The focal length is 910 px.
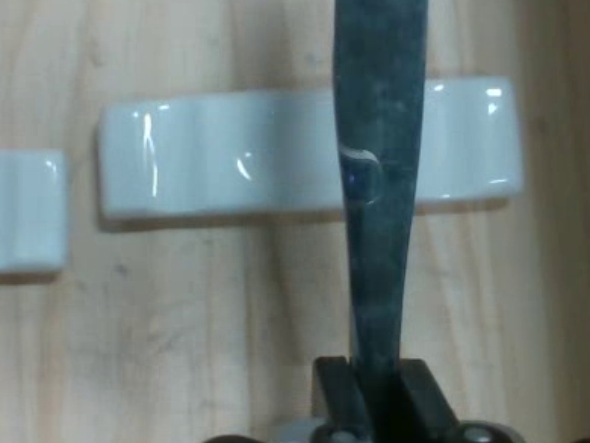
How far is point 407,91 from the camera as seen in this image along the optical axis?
16.6cm

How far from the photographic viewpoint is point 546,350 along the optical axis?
0.843ft

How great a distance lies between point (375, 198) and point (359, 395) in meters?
0.036

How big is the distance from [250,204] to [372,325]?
0.087m

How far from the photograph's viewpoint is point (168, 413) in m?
0.248

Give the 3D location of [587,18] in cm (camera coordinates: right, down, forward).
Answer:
(8.1, -5.7, 26.8)

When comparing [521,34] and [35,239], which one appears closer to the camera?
[35,239]

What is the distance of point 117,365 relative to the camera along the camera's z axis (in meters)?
0.249

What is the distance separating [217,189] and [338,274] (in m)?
0.041

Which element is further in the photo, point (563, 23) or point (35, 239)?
point (563, 23)

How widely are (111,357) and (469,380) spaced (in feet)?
0.324

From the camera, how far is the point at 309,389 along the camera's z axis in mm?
252

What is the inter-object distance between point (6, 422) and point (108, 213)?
64 mm

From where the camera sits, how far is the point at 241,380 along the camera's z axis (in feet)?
0.823

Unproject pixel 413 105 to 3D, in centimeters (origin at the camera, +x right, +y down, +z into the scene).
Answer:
(2.1, -2.1, 16.7)

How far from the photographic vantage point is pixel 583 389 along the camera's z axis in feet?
0.839

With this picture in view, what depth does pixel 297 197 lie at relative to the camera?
25.3cm

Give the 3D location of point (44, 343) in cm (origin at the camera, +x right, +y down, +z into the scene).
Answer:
(-6.9, 3.4, 24.8)

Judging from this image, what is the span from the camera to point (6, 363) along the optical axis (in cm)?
24.6

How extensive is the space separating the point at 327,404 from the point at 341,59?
0.201 feet
